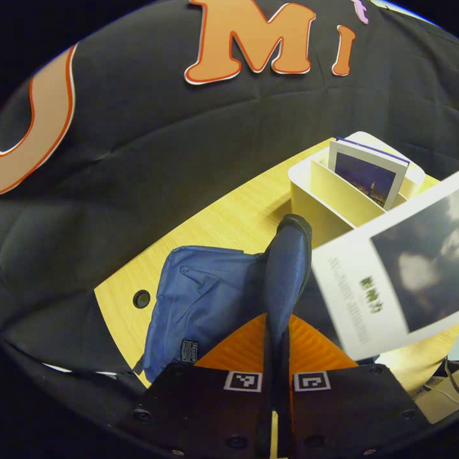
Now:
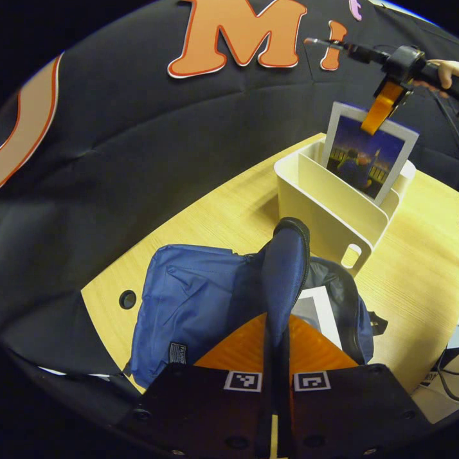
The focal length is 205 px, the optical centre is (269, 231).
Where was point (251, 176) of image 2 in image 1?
[265, 181]
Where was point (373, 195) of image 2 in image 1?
[383, 201]
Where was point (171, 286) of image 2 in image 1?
[184, 285]
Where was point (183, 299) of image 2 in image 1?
[196, 297]
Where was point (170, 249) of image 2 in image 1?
[184, 250]
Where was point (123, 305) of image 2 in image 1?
[136, 304]
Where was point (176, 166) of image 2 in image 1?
[192, 170]
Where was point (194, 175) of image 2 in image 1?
[209, 179]
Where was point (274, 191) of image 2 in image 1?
[287, 195]
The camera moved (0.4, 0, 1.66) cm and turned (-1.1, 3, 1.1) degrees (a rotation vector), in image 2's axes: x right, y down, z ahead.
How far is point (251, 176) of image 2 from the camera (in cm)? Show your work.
Match in image 1: (265, 181)
Lens distortion: too large to triangulate
Estimated depth ≈ 67.8 cm
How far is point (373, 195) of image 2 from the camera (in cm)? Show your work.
Match in image 1: (383, 201)
Lens distortion: too large to triangulate
Estimated depth ≈ 39.3 cm
